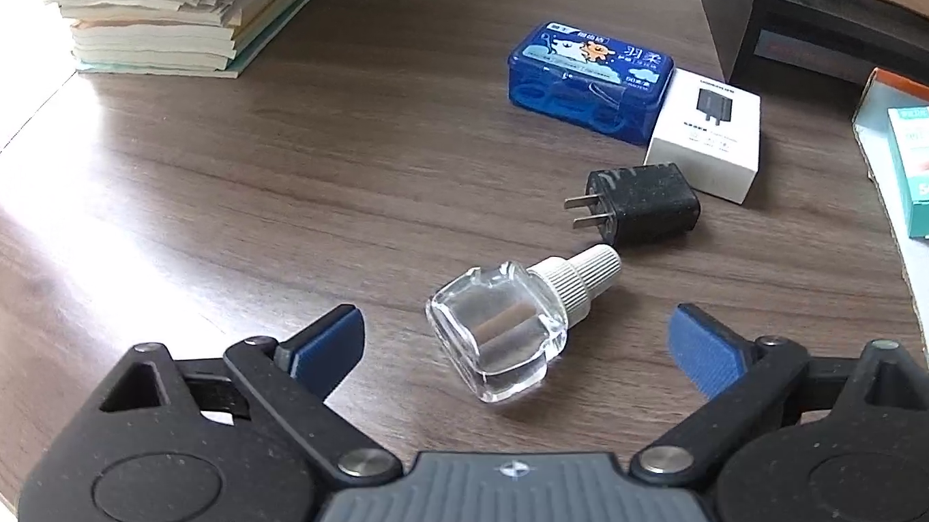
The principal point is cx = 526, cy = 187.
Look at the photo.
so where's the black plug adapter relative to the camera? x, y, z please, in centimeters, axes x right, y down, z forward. (5.4, 0.5, 21.9)
